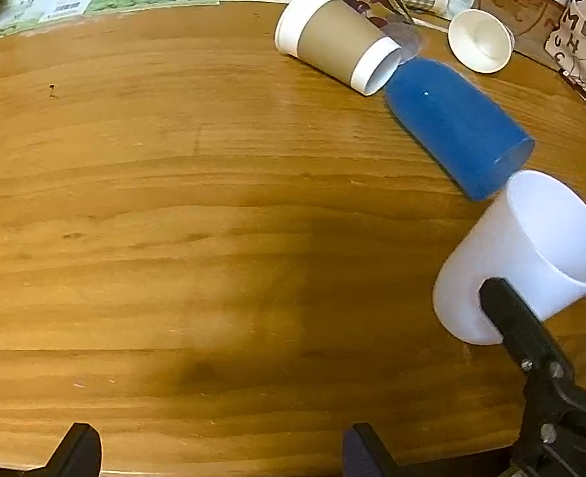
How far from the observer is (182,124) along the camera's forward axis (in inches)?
10.52

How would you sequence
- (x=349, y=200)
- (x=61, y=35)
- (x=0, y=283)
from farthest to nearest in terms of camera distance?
(x=61, y=35) → (x=349, y=200) → (x=0, y=283)

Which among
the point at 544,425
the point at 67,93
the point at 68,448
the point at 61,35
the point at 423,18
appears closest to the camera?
the point at 68,448

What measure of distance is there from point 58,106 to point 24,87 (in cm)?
6.2

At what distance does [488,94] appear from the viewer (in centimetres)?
37.6

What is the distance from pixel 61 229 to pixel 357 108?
0.230m

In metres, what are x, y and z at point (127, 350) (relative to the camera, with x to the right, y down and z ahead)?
(-0.079, 0.053, 0.176)

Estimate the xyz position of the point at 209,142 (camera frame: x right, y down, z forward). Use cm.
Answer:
(-5.3, -6.5, 26.0)

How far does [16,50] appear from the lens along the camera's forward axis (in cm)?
32.3

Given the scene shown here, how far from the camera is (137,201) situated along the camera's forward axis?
8.87 inches

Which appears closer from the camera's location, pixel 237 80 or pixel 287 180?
pixel 287 180

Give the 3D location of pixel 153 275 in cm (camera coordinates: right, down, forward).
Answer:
(-7.2, 1.8, 20.0)

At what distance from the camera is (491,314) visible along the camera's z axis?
0.511 ft

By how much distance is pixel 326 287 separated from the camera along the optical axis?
0.699 feet

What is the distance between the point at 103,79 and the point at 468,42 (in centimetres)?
37.1

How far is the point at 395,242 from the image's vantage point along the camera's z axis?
23.8 cm

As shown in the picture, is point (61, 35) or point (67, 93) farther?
point (61, 35)

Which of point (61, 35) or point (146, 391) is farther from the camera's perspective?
point (61, 35)

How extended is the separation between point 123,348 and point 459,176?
0.230m

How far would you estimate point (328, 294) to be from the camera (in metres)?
0.211

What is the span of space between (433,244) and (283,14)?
203mm

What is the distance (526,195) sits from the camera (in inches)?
6.49
